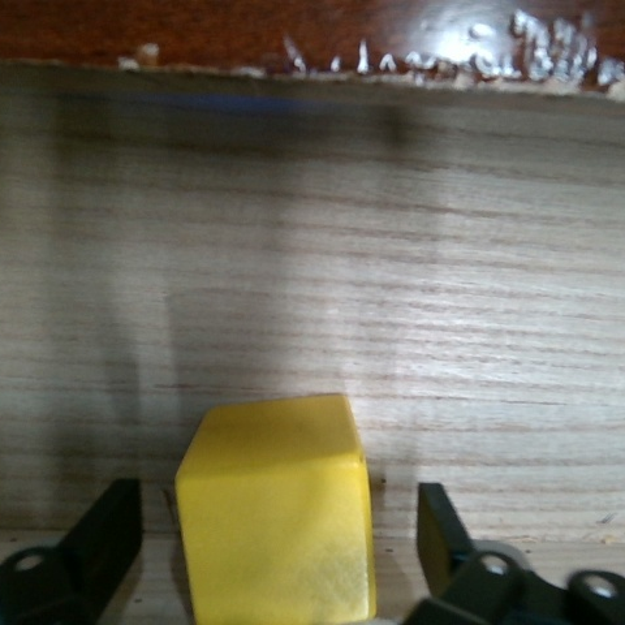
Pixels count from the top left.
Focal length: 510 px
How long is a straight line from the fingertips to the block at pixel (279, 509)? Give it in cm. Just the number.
3.5

